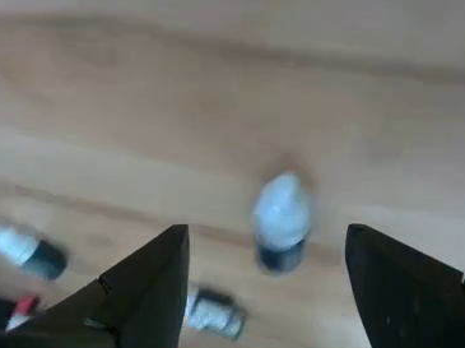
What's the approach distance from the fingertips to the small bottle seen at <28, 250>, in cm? 11.5
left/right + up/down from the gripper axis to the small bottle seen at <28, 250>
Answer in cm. 13.3 to the left / 6.9 down
